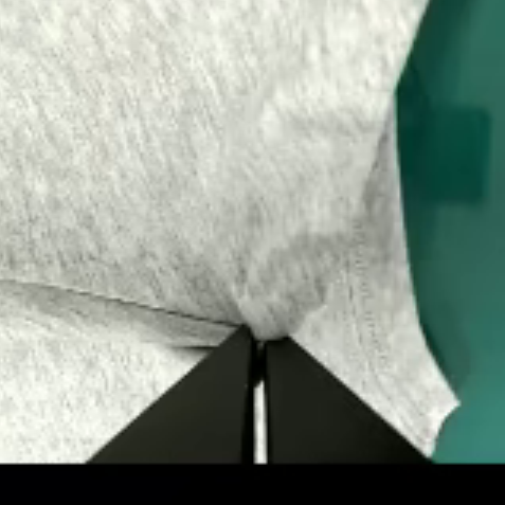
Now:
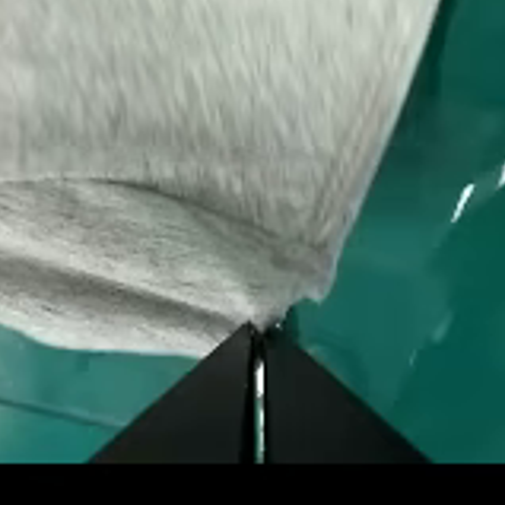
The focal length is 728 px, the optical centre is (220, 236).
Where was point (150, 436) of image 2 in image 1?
on the gripper
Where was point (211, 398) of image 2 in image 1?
on the gripper
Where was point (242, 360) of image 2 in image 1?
on the gripper
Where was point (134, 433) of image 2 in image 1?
on the gripper
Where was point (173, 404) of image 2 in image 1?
on the gripper
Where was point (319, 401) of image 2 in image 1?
on the gripper
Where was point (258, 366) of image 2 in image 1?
on the gripper
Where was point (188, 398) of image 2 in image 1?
on the gripper
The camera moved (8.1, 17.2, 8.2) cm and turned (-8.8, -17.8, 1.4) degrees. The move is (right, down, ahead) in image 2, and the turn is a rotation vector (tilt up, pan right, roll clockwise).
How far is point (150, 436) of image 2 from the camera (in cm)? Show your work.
Same point in image 1: it moves with the camera, so can't triangulate
Estimated depth ≈ 11.1 cm
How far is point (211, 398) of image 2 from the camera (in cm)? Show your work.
Same point in image 1: it moves with the camera, so can't triangulate
Estimated depth ≈ 12.5 cm
